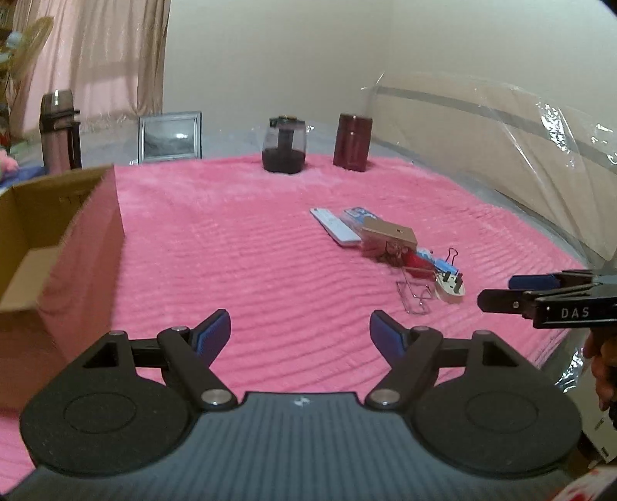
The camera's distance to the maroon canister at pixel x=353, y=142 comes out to 861 mm.
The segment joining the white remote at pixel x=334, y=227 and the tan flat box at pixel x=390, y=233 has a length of 103 mm.
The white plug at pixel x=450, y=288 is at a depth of 371 mm.
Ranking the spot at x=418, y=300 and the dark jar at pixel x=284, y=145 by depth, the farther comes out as the dark jar at pixel x=284, y=145.
